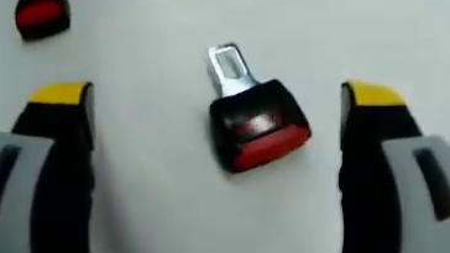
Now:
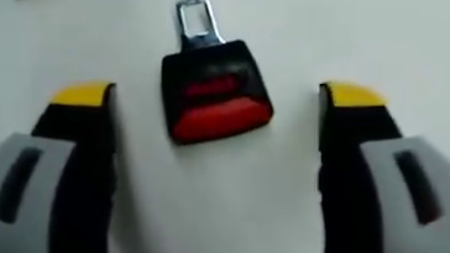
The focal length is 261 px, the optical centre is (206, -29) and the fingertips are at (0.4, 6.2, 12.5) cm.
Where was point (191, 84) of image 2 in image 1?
[239, 121]
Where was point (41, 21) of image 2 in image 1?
[59, 68]
